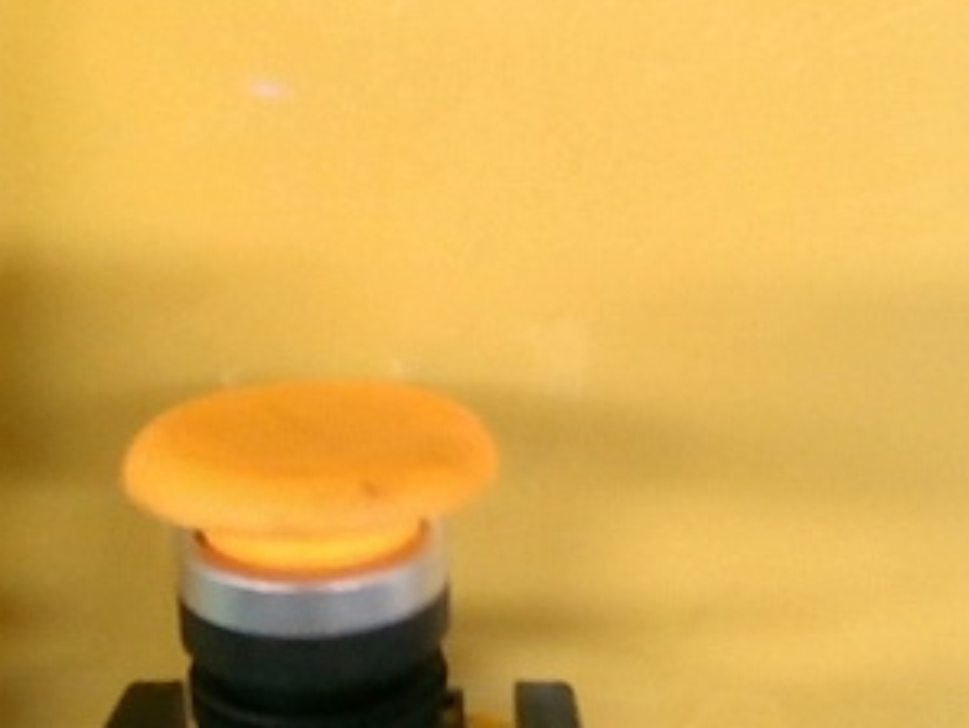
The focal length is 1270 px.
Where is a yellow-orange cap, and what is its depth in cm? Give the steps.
Location: (305, 481)
Edge pixels: (125, 479), (491, 479)
Size in pixels = 491 - 125 = 366 px
Real size ~ 3.8 cm
Distance from the camera = focal length * real size / size in pixels = 1270 * 3.8 / 366 = 13.2 cm
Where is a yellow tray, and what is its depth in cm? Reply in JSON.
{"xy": [862, 89], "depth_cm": 16.4}
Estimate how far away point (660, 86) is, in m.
0.16
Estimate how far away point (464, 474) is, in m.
0.13
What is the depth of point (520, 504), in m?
0.17
